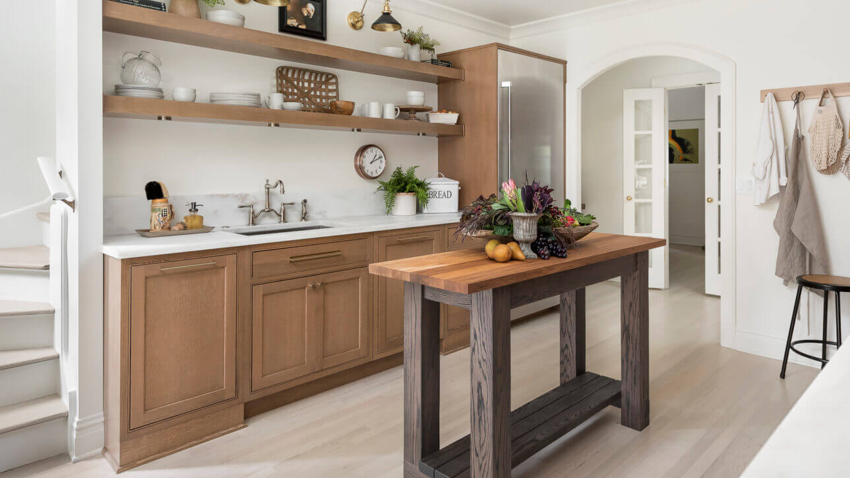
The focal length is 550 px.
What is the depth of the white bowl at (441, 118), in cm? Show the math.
Opposite edges: (427, 116), (458, 118)
Physical size ≈ 24.8 cm
Apparent size = √((458 − 427)² + (118 − 116)²) = 31 px
Distance from the camera = focal length × physical size ÷ apparent size = 550 × 24.8 ÷ 31 = 440.0 cm
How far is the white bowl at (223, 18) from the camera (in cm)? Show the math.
Opposite edges: (207, 14), (244, 19)
Physical size ≈ 21.2 cm
Apparent size = √((244 − 207)² + (19 − 14)²) = 37 px
Distance from the camera = focal length × physical size ÷ apparent size = 550 × 21.2 ÷ 37 = 315.1 cm
